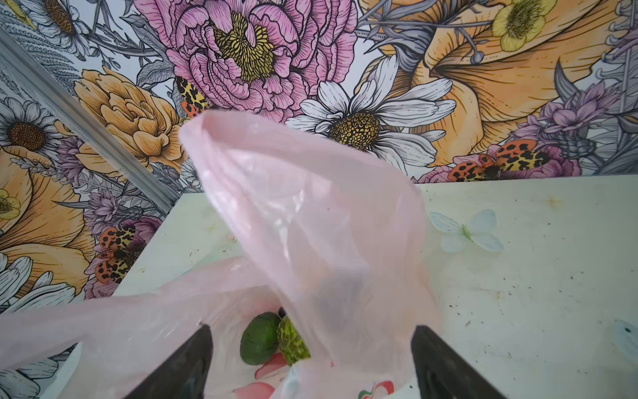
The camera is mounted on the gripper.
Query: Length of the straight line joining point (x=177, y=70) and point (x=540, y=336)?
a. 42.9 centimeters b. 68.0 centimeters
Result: b
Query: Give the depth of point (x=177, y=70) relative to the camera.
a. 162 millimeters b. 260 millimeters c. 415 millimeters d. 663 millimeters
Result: c
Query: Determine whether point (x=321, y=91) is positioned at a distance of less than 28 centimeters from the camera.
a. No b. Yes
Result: a
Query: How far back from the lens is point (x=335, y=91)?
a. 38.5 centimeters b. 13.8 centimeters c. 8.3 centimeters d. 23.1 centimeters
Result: a
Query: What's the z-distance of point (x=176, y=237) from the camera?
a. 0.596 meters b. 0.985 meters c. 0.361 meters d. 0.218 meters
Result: a
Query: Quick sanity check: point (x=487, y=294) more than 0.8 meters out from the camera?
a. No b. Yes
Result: a
